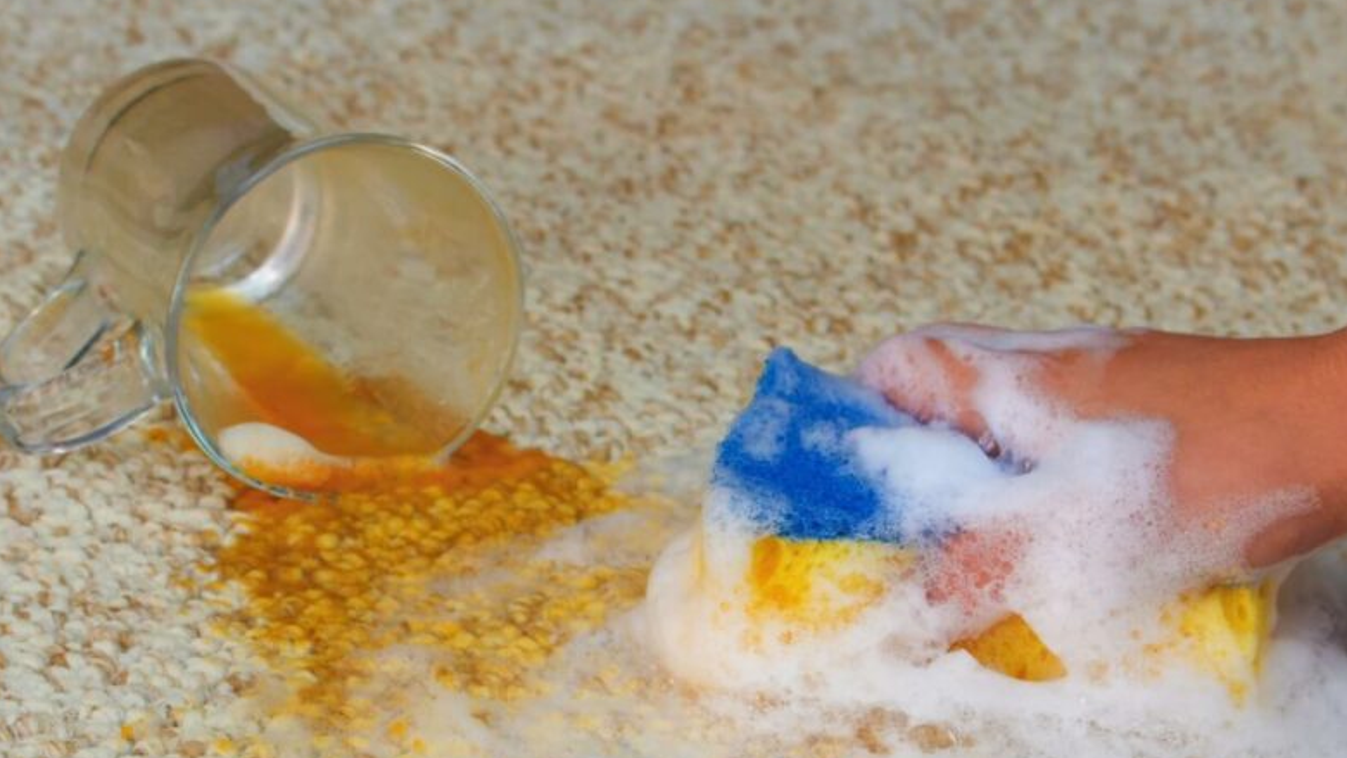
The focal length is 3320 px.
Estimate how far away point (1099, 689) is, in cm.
69.3
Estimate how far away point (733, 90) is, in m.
0.970
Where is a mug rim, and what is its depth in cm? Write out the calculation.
Location: (235, 197)
Edges: (170, 382), (494, 201)
Apparent size = √((494 - 170)² + (382 - 201)²) = 371 px
Actual size ≈ 7.9 cm
Distance = focal length × actual size / apparent size = 3320 × 7.9 / 371 = 70.7 cm
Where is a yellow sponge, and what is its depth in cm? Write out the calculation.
Location: (1011, 639)
Edges: (745, 575), (1264, 646)
Apparent size = √((1264 - 745)² + (646 - 575)²) = 524 px
Actual size ≈ 11.0 cm
Distance = focal length × actual size / apparent size = 3320 × 11.0 / 524 = 69.7 cm
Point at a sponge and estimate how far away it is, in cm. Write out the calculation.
Location: (867, 544)
Edges: (714, 465), (1254, 672)
Apparent size = √((1254 - 714)² + (672 - 465)²) = 578 px
Actual size ≈ 12.1 cm
Distance = focal length × actual size / apparent size = 3320 × 12.1 / 578 = 69.5 cm
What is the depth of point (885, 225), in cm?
89.8
